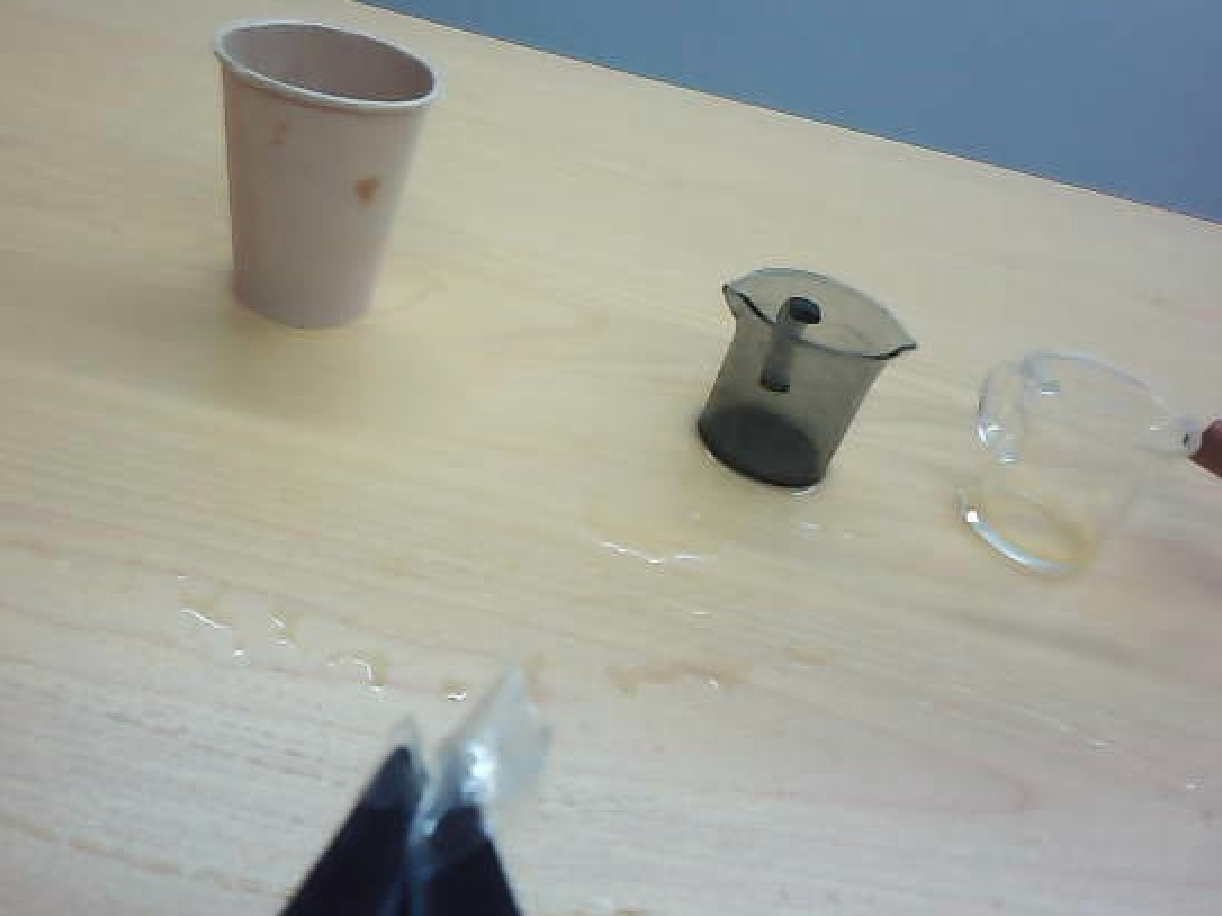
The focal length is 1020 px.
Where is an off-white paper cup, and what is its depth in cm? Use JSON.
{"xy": [325, 102], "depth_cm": 32.5}
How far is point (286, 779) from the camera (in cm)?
23.2
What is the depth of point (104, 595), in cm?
26.2
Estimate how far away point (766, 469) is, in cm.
36.4
